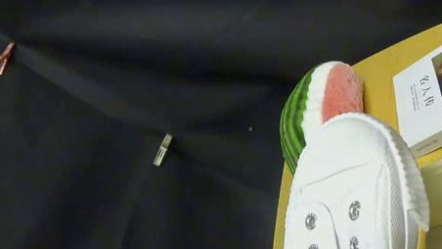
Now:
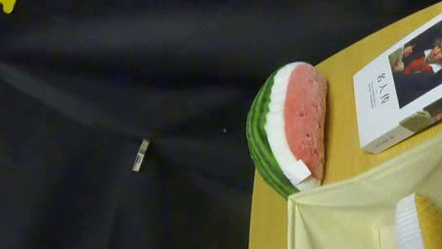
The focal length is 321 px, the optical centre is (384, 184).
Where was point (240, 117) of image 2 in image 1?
[269, 115]
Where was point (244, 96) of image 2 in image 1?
[275, 94]
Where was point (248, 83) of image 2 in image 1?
[279, 82]
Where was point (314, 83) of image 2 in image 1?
[353, 83]
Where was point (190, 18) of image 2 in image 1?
[223, 11]
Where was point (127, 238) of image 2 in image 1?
[143, 234]
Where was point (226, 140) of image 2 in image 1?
[251, 139]
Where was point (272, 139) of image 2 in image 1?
[309, 137]
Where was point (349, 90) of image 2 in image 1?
[389, 92]
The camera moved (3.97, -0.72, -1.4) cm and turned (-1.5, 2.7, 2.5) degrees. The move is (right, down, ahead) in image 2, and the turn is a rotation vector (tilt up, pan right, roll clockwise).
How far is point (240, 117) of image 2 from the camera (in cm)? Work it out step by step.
Match in image 1: (269, 115)
Lens distortion: too large to triangulate
Depth by eye: about 92.8 cm
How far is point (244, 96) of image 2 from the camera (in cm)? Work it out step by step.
Match in image 1: (275, 94)
Lens distortion: too large to triangulate
Depth by eye: about 85.9 cm
